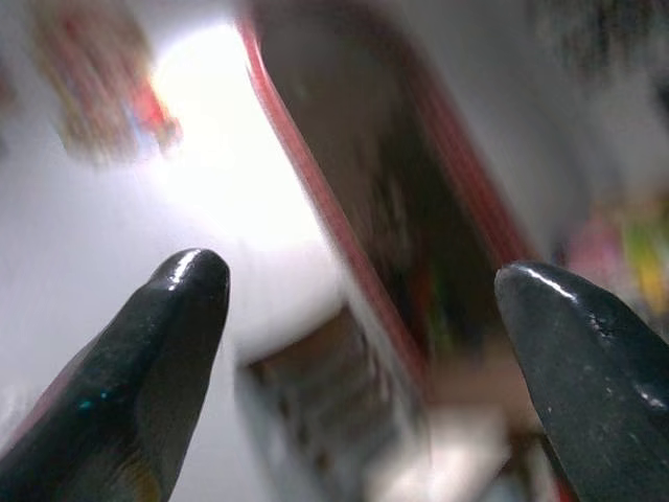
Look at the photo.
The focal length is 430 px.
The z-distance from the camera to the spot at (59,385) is 2 in.
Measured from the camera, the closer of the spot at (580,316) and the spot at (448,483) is the spot at (580,316).
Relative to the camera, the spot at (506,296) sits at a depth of 4 in.
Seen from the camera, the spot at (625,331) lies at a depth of 3 in.
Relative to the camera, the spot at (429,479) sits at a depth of 33 in.
